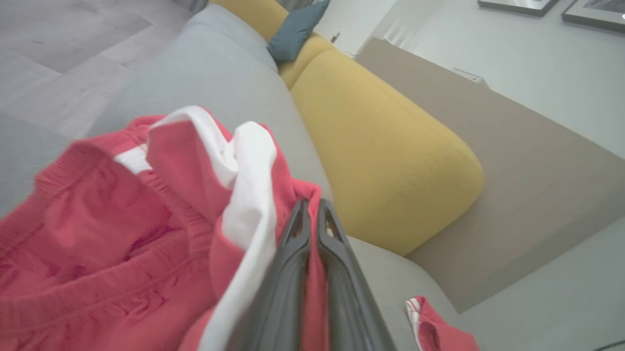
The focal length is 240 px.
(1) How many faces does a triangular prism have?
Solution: Five faces
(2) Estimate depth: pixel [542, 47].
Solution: Around 1.005 meters.
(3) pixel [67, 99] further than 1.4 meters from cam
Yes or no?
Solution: No.
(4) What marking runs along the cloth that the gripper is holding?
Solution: A wide white stripe runs along the red cloth.
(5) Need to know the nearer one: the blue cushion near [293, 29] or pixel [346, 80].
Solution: Pixel [346, 80].
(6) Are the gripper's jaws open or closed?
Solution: Closed on the fabric
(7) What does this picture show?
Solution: A gripper holds part of a garment over a sofa in a room with pale walls.
